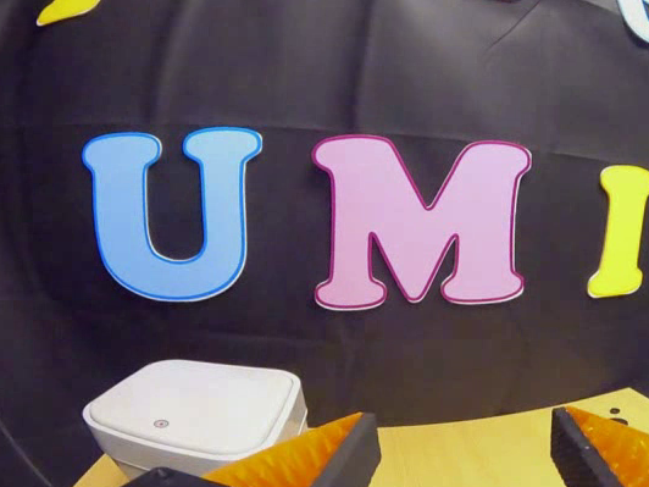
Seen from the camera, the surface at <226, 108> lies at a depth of 23.1 inches.
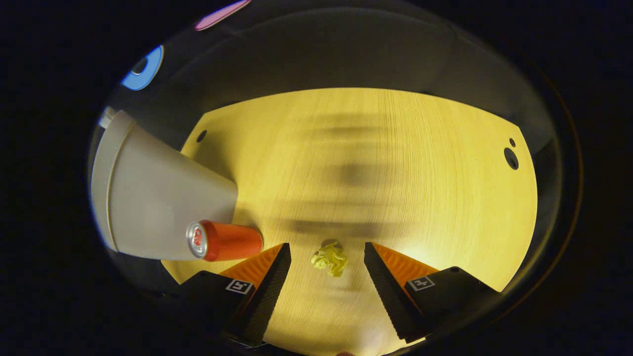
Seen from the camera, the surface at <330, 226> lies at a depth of 8.5 inches.
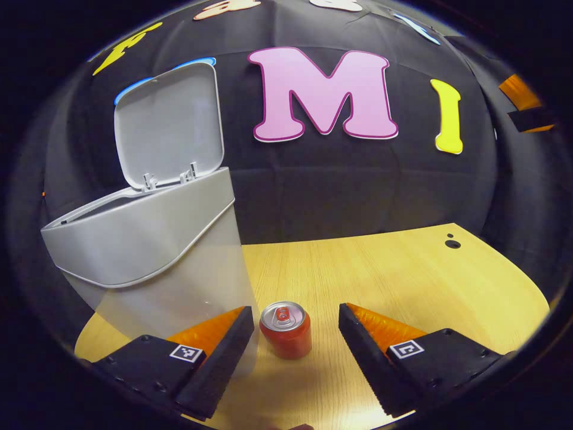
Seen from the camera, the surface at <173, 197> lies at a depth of 4.1 inches.
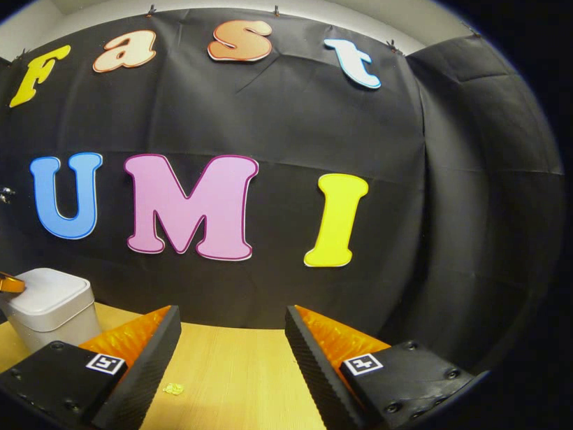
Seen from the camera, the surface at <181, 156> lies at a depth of 19.3 inches.
